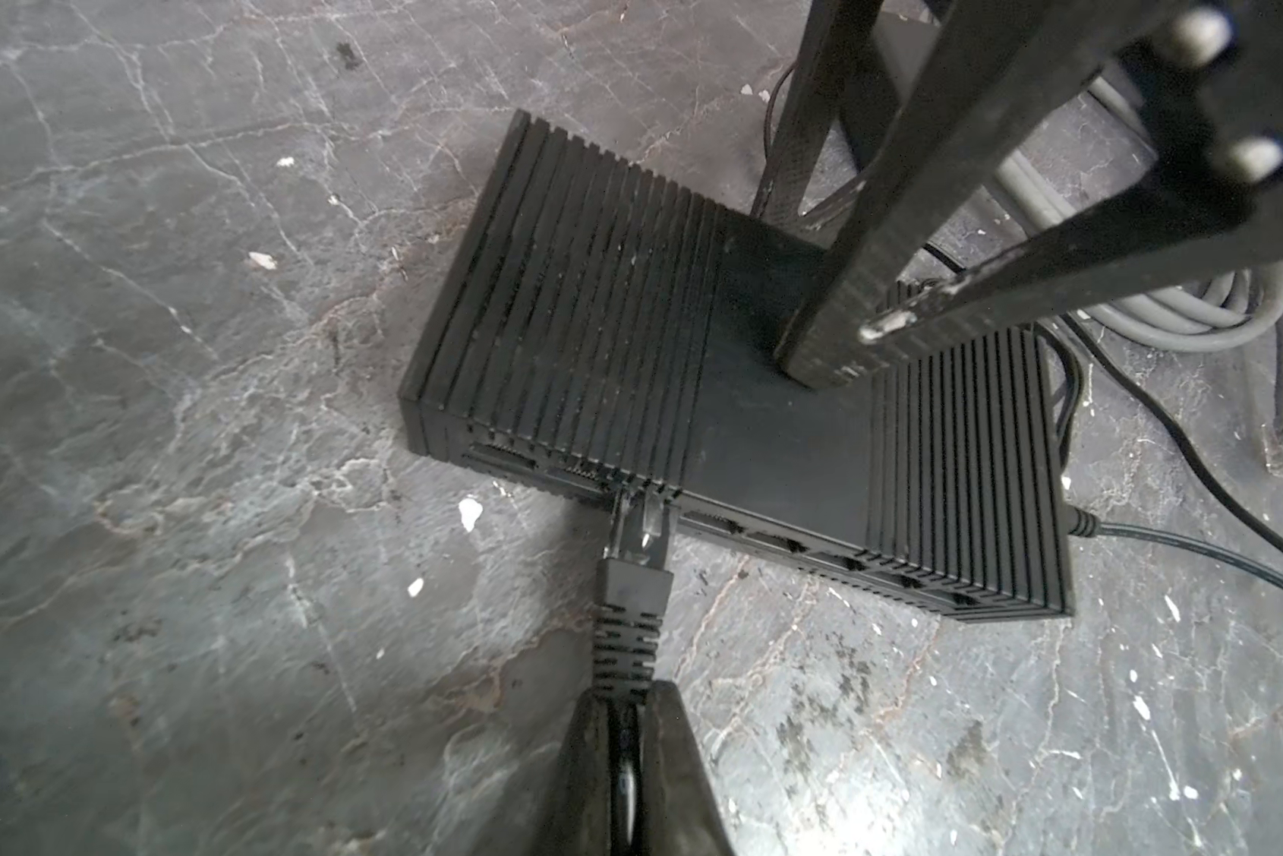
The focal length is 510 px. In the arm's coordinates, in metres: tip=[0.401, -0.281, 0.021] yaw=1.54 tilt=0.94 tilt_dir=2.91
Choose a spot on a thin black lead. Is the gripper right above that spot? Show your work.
Thin black lead: pixel (1202, 553)
Spot straight below the gripper: (623, 726)
Gap right in the picture ≈ 0.202 m
Gap up in the picture ≈ 0.042 m
Picture right, in the arm's axes = (cos(yaw), sin(yaw)) = (cos(1.54), sin(1.54)) = (0.031, 1.000)
Picture up, in the arm's axes = (-sin(yaw), cos(yaw)) = (-1.000, 0.031)
Move = gap right * picture right + gap up * picture up = 0.202 * (0.031, 1.000) + 0.042 * (-1.000, 0.031) = (-0.036, 0.203) m
New position = tip + move = (0.401, -0.281) + (-0.036, 0.203) = (0.365, -0.078) m
Distance to move = sqrt((-0.036)^2 + 0.203^2) = 0.206 m
Lined up (within 0.02 m)? 0.206 >= 0.02, so no
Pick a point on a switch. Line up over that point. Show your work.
Switch: pixel (612, 316)
Spot straight below the gripper: (623, 726)
Gap right in the picture ≈ -0.008 m
Gap up in the picture ≈ 0.069 m
Picture right, in the arm's axes = (cos(yaw), sin(yaw)) = (cos(1.54), sin(1.54)) = (0.031, 1.000)
Picture up, in the arm's axes = (-sin(yaw), cos(yaw)) = (-1.000, 0.031)
Move = gap right * picture right + gap up * picture up = -0.008 * (0.031, 1.000) + 0.069 * (-1.000, 0.031) = (-0.069, -0.006) m
New position = tip + move = (0.401, -0.281) + (-0.069, -0.006) = (0.332, -0.287) m
Distance to move = sqrt((-0.069)^2 + (-0.006)^2) = 0.069 m
Lined up before the move (within 0.02 m)? 0.069 >= 0.02, so no
